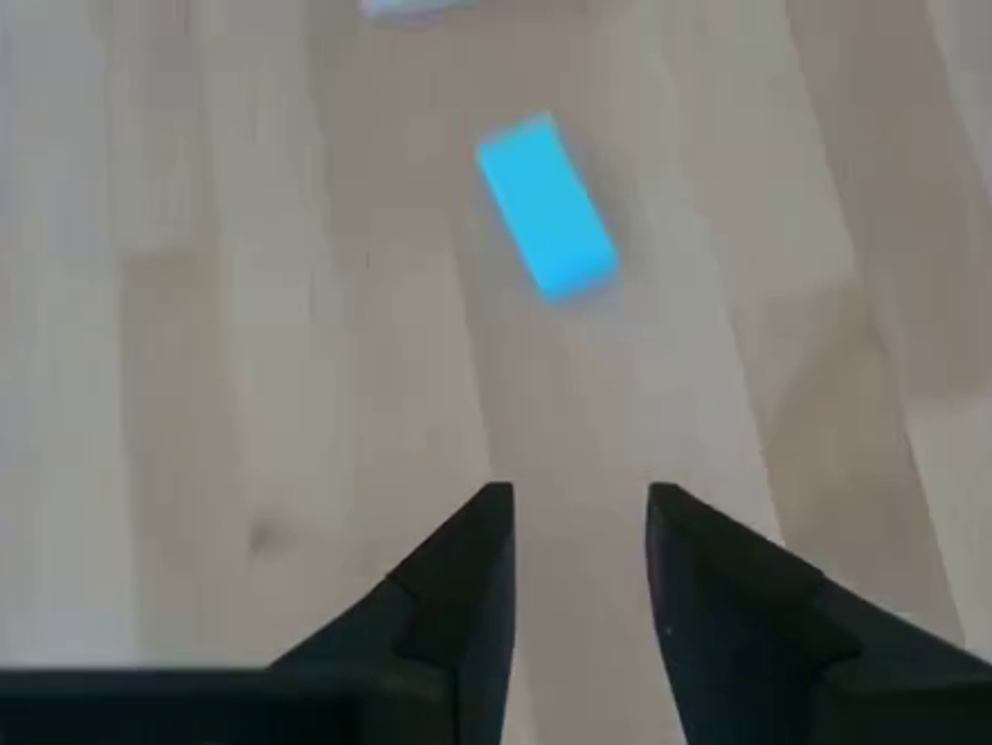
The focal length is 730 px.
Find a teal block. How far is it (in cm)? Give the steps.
Pixel: (549, 208)
Edges: (509, 126), (585, 289)
Size in pixels = √((585 − 509)² + (289 − 126)²) = 180 px
Real size ≈ 6.6 cm
Depth = focal length × real size / size in pixels = 730 × 6.6 / 180 = 26.8 cm
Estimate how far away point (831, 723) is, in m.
0.059
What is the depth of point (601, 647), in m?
0.243
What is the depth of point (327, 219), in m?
0.286
